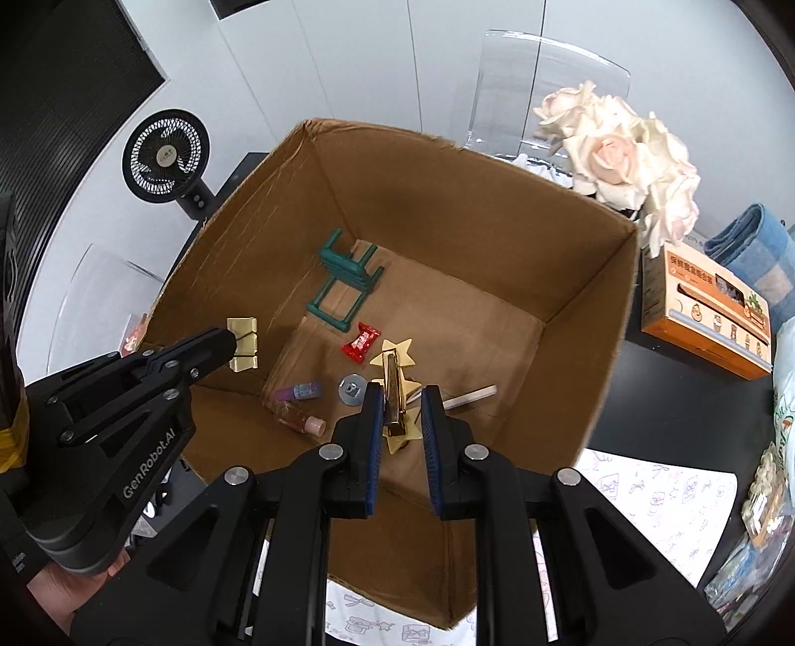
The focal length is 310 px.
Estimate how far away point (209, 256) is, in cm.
21.4
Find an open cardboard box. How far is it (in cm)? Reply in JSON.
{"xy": [472, 209], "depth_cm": 24.1}
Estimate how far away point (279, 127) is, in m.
1.060
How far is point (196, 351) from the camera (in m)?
0.138
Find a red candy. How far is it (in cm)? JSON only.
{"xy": [360, 341], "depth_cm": 36.6}
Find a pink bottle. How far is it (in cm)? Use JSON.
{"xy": [298, 420], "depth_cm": 34.6}
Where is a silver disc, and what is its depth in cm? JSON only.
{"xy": [352, 390], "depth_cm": 35.6}
